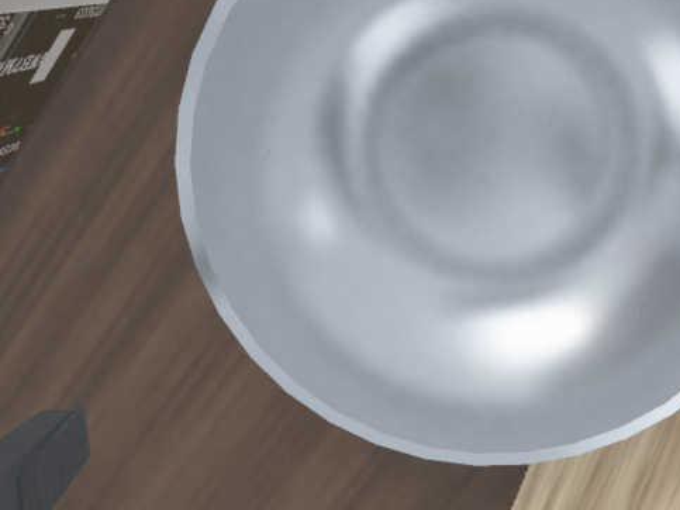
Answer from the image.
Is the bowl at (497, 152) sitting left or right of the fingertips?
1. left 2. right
2. right
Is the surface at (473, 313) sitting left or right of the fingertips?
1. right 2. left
1. right
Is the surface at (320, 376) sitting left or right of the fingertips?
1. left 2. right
1. left
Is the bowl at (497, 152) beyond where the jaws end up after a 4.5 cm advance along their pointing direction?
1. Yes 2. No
1. Yes
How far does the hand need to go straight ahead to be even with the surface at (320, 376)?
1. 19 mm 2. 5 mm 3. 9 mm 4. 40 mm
4. 40 mm
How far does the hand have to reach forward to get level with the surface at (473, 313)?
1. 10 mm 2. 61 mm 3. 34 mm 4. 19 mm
2. 61 mm
